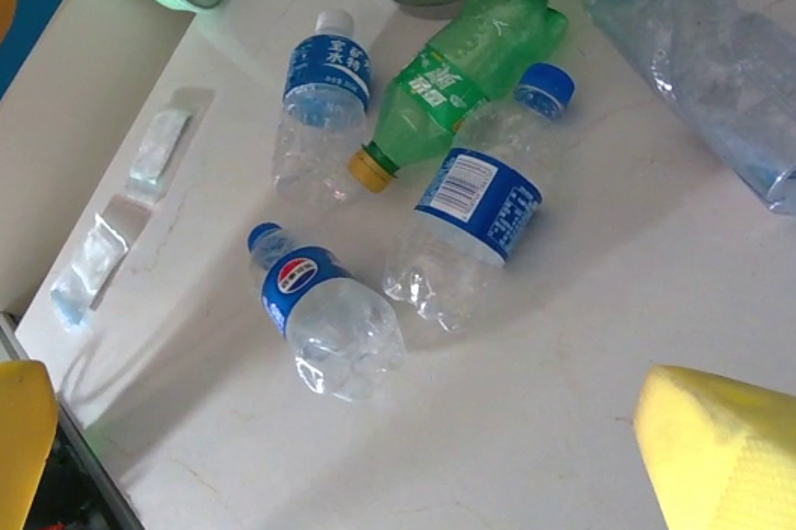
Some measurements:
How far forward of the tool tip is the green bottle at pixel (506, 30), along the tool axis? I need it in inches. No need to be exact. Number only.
11
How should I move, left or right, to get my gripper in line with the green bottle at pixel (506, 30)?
right
